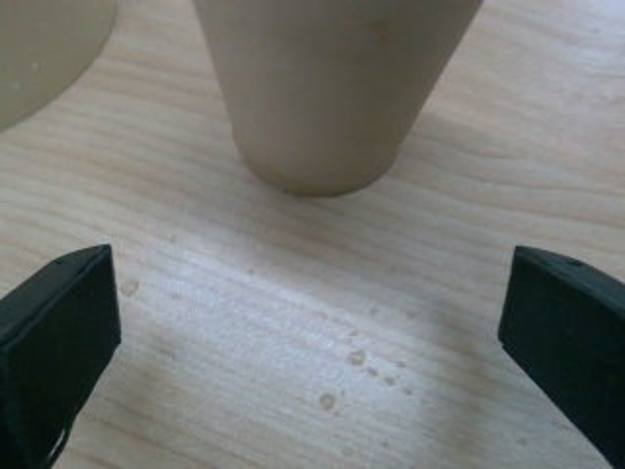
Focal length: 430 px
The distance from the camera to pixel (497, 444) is 103 mm.
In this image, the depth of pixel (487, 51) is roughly 164 mm.
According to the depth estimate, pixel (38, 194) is 123 mm from the camera.
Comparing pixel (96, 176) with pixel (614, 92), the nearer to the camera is pixel (96, 176).
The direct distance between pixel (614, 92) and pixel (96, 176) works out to 177 mm.
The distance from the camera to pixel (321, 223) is 125 mm.
